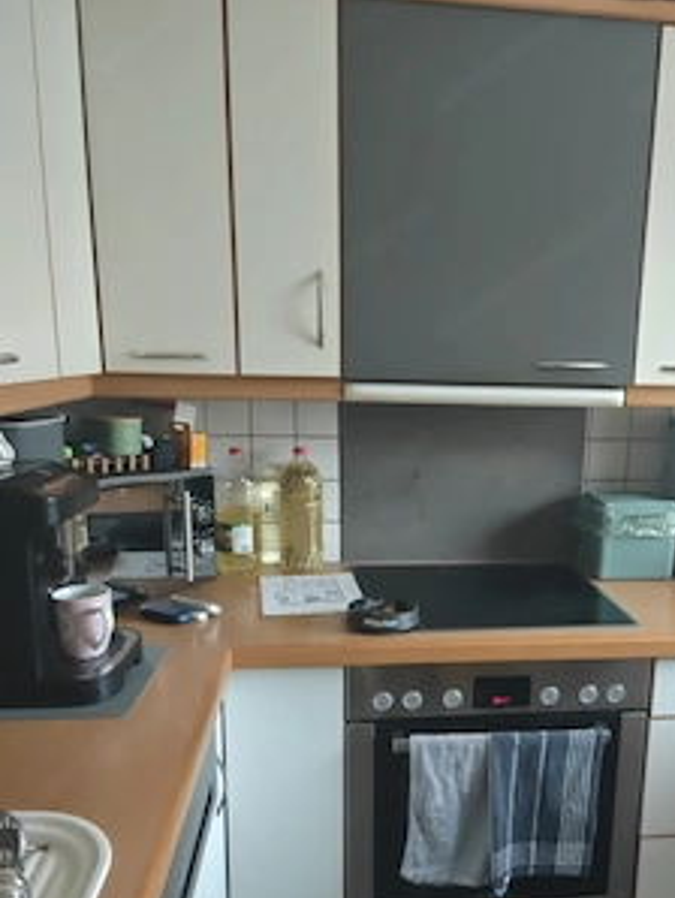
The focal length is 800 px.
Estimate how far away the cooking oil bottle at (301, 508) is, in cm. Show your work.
Opposite edges: (300, 445), (302, 572)
Actual size ≈ 30.8 cm
Apparent size = √((302 - 300)² + (572 - 445)²) = 127 px
Depth = focal length · actual size / apparent size = 800 · 30.8 / 127 = 194.0 cm
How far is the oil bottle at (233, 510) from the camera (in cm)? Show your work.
Opposite edges: (234, 445), (236, 571)
Actual size ≈ 29.9 cm
Apparent size = √((236 - 234)² + (571 - 445)²) = 126 px
Depth = focal length · actual size / apparent size = 800 · 29.9 / 126 = 189.8 cm
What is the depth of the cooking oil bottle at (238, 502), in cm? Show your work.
Opposite edges: (234, 445), (235, 571)
Actual size ≈ 29.9 cm
Apparent size = √((235 - 234)² + (571 - 445)²) = 126 px
Depth = focal length · actual size / apparent size = 800 · 29.9 / 126 = 189.8 cm
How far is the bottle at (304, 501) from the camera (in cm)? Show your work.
Opposite edges: (300, 445), (302, 572)
Actual size ≈ 30.8 cm
Apparent size = √((302 - 300)² + (572 - 445)²) = 127 px
Depth = focal length · actual size / apparent size = 800 · 30.8 / 127 = 194.0 cm
